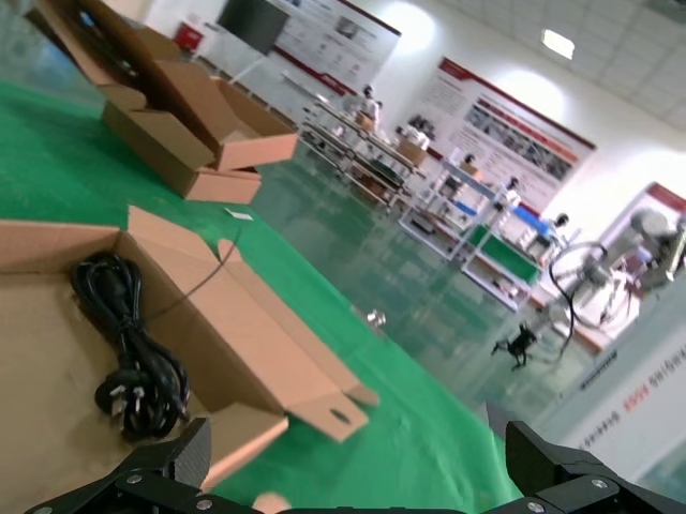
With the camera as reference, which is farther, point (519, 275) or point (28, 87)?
point (519, 275)

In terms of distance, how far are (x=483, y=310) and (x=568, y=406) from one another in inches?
120.65

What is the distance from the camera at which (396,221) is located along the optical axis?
18.435ft

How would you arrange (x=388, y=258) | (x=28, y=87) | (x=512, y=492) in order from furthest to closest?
(x=388, y=258) → (x=28, y=87) → (x=512, y=492)

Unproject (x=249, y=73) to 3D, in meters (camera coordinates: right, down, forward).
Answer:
(-1.616, -3.133, 7.050)

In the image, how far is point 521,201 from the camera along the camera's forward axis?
5.462m

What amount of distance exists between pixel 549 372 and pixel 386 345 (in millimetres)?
3752

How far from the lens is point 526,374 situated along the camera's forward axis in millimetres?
3387

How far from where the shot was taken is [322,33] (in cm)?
662.7

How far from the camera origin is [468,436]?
55.3 centimetres

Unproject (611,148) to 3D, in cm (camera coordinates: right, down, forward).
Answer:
(325.1, -135.0, 507.2)

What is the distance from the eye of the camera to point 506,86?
5569 millimetres

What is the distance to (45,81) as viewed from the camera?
29.29 inches

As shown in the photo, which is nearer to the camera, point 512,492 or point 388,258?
point 512,492

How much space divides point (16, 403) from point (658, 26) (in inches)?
208.17

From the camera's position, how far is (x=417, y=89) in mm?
6046

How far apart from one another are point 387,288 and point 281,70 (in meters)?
5.208
